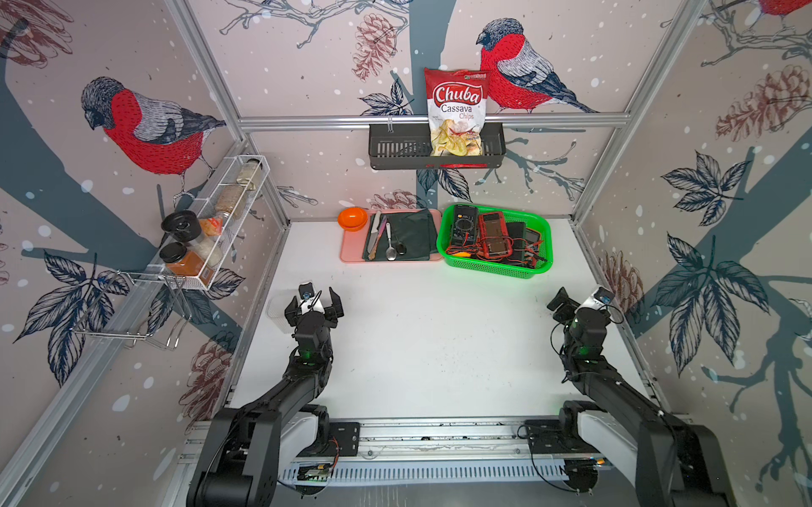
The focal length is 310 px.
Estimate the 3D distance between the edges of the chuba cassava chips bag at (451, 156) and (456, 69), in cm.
22.9
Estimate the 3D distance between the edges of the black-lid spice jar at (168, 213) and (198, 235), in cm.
7.8
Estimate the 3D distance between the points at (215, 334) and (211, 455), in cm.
53.9
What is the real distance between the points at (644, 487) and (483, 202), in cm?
95.7
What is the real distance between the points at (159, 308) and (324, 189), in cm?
63.7
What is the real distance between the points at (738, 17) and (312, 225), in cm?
129.9
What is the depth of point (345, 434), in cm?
74.8
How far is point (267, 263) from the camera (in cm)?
116.0
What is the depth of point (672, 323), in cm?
82.6
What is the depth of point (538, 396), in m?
0.821
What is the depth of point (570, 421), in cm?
66.6
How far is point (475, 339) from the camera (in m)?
0.912
